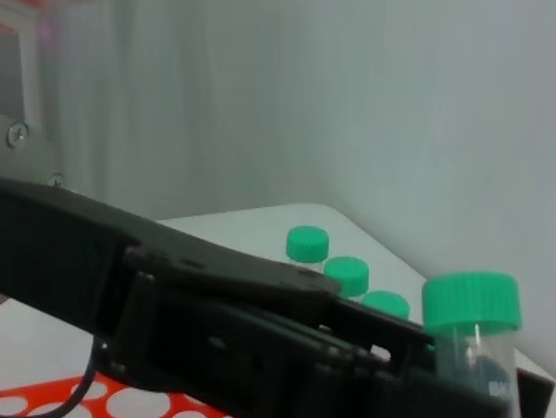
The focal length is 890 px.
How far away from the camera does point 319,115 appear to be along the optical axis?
844 millimetres

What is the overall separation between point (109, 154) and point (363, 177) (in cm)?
52.3

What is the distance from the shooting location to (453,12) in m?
0.66

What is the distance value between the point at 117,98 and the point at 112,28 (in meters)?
0.09

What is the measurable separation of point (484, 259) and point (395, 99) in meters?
0.15

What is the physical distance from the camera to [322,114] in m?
0.84

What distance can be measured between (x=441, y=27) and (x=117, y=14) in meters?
0.56

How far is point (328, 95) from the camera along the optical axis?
0.83 m

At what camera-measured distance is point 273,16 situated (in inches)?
34.91

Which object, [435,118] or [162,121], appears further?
[162,121]

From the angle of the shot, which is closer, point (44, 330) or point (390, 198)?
point (44, 330)

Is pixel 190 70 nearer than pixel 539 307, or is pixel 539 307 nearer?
pixel 539 307

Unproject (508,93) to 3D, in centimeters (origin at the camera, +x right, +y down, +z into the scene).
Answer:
(16.1, -8.1, 62.7)

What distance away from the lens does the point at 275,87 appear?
906mm

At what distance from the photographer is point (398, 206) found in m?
0.76

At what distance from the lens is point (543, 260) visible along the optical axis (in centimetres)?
62.5

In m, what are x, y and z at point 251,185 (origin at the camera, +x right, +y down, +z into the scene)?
(-0.029, -0.026, 0.981)

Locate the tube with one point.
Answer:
(474, 343)
